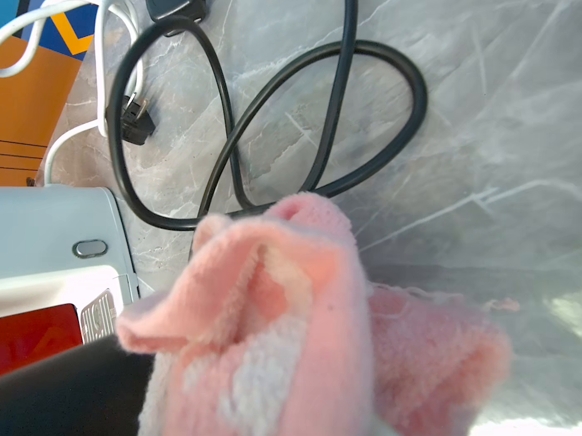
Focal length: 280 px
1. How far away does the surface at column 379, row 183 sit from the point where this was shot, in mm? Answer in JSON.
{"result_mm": 168}
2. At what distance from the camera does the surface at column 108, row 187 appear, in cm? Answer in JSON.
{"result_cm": 33}
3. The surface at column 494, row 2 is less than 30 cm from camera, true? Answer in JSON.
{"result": true}
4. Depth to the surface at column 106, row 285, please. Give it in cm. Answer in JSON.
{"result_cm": 29}
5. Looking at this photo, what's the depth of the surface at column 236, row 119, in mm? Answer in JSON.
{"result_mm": 219}
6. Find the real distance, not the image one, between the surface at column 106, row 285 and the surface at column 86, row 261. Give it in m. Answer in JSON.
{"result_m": 0.04}
